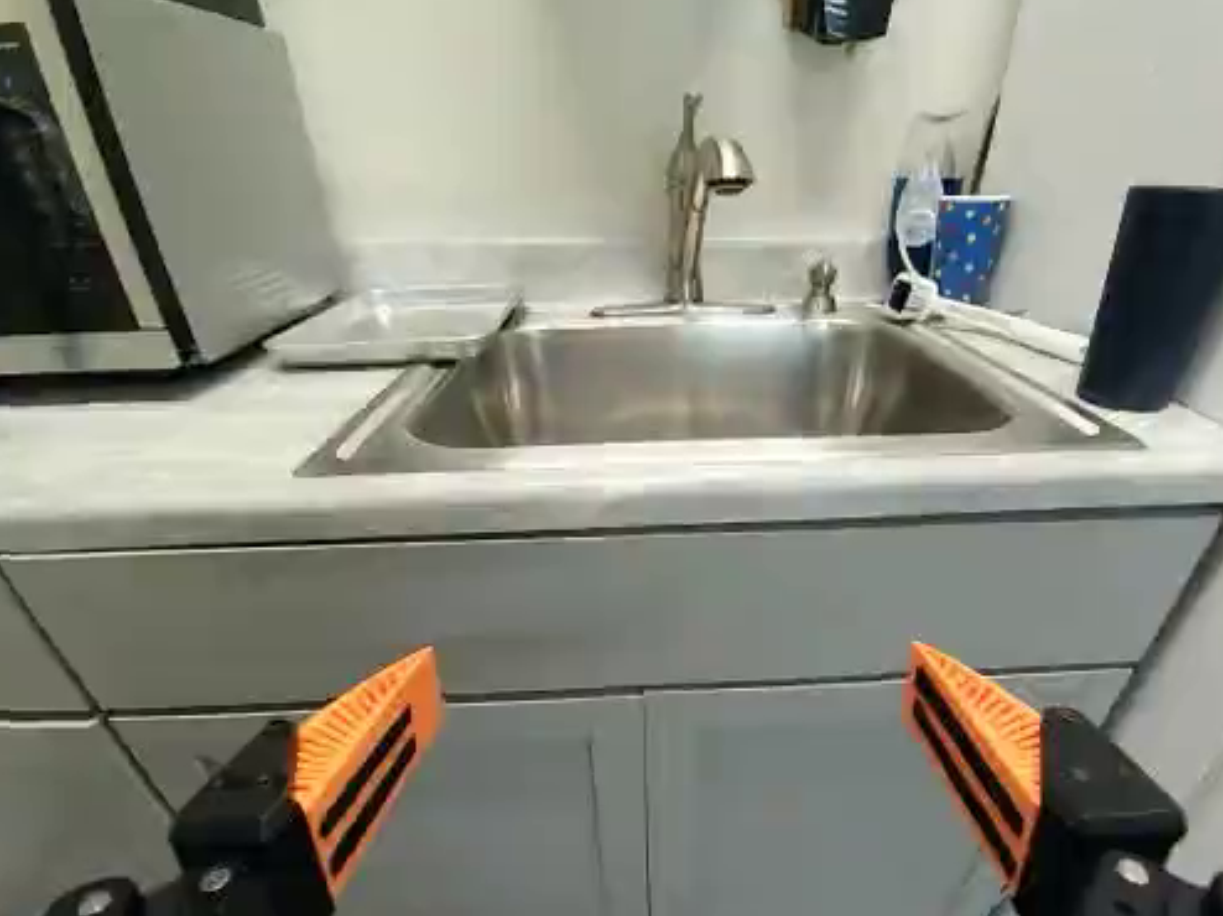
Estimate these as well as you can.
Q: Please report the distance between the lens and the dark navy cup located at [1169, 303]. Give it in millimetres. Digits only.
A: 458
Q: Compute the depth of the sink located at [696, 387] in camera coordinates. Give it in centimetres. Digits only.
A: 84.3
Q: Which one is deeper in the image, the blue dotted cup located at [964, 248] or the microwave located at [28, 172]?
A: blue dotted cup
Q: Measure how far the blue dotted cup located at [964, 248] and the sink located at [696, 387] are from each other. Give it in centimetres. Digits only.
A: 38.4
